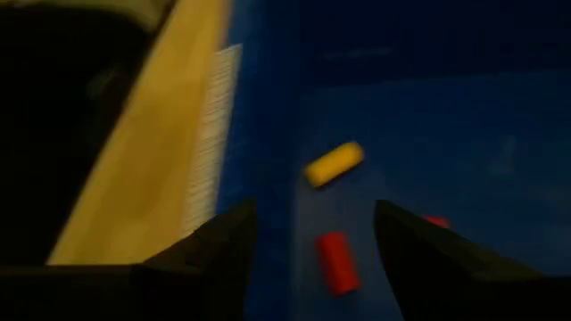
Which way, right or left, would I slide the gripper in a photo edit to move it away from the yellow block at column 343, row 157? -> left
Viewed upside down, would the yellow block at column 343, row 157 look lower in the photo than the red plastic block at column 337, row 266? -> yes
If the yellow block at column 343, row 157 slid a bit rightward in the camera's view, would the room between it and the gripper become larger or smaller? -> larger
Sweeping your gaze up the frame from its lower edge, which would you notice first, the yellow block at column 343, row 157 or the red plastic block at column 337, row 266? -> the red plastic block
